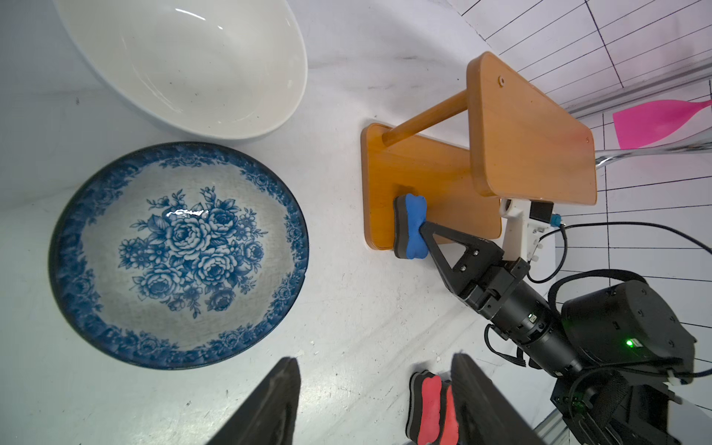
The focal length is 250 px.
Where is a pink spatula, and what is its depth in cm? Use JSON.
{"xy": [651, 121], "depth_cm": 49.2}
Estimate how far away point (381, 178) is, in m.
0.287
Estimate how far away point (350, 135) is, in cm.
27.5
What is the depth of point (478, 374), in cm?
8.0
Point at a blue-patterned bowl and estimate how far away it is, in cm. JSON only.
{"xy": [179, 252], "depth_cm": 17.2}
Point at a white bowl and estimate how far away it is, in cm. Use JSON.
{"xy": [206, 63], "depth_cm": 19.3}
